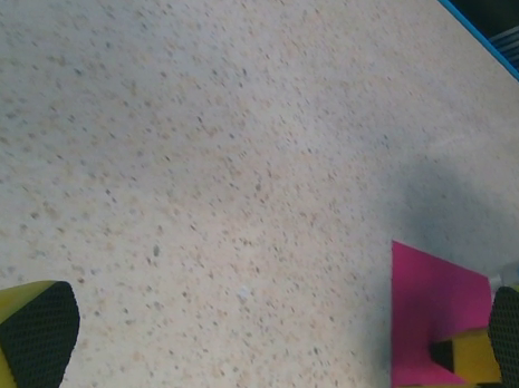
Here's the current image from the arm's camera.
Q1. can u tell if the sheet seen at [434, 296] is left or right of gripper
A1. I'd say right.

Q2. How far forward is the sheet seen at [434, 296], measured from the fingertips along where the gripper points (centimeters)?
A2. 23.3 centimeters.

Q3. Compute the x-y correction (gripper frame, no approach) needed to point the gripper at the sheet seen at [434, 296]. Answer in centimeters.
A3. You'd move 14.3 centimeters to the right and 24.0 centimeters down.

